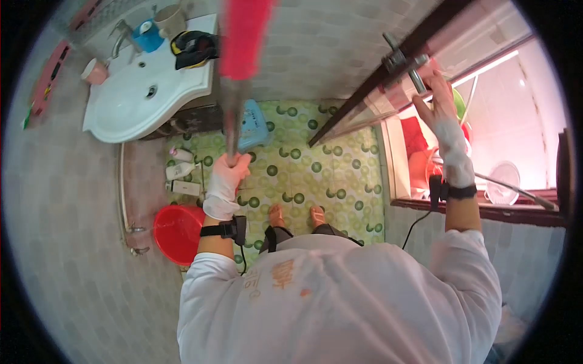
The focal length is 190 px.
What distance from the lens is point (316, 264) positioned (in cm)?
23.5

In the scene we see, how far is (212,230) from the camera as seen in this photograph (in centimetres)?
35.1

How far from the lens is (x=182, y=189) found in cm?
119.6

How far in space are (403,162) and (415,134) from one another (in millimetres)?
500

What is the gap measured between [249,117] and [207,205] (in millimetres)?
801

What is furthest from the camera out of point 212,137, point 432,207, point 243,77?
point 212,137

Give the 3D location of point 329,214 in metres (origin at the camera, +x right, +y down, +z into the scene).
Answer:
(0.295, 0.269, 1.271)

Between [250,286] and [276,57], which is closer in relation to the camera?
[250,286]

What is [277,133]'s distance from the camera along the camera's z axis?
4.062 ft

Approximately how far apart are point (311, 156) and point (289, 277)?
1.09 m

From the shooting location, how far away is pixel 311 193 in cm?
127.1

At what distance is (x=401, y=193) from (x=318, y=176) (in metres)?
0.66

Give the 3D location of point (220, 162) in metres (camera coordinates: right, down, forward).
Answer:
(-0.146, -0.032, 0.389)

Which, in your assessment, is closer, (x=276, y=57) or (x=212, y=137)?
(x=276, y=57)

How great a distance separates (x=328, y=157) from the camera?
128.6 cm

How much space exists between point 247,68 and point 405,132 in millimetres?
1537

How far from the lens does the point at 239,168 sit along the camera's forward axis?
1.310 ft

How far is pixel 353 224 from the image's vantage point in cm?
127.0

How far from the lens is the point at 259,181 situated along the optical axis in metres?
1.24

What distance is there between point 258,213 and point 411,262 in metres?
1.11

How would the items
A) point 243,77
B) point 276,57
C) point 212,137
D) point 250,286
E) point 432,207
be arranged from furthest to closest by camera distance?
point 212,137 → point 243,77 → point 276,57 → point 432,207 → point 250,286

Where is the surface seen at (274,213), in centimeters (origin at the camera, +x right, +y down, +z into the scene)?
(-8.9, 25.0, 124.0)
